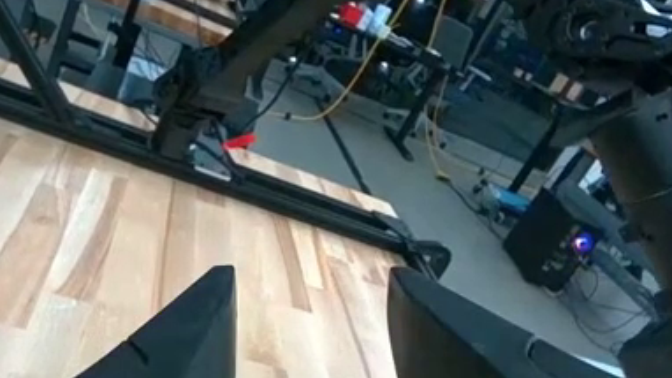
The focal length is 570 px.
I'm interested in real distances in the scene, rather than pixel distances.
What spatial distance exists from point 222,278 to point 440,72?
4.91 metres

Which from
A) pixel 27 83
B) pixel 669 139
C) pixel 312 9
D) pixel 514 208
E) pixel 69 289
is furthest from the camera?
pixel 514 208

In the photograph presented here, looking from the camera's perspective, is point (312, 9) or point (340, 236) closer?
point (312, 9)

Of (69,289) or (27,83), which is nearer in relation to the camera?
(69,289)

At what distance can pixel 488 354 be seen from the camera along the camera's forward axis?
74 mm

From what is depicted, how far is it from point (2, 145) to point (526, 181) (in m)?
4.52

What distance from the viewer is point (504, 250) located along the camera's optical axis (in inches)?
151.69

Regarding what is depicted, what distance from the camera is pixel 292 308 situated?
0.60 m

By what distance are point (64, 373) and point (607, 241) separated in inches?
141.73

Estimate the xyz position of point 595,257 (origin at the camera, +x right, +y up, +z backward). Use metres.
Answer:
(1.524, -0.407, -3.581)

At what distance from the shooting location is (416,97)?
4.92 meters

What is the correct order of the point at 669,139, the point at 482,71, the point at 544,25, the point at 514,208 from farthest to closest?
the point at 482,71 > the point at 514,208 > the point at 544,25 > the point at 669,139

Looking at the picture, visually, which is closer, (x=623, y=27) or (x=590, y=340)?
(x=623, y=27)

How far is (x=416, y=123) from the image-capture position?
196.02 inches

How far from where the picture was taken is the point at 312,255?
0.72 m

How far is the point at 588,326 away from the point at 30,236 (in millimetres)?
3403

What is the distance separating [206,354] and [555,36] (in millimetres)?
377

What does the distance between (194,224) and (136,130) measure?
19.2 cm

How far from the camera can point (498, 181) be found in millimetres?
4778

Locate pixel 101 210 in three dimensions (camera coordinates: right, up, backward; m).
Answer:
(-0.248, -0.022, -0.582)

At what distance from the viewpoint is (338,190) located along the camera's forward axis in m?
0.94

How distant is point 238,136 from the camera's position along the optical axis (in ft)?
2.63

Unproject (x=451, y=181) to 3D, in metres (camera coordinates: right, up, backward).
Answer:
(0.911, 0.057, -4.758)
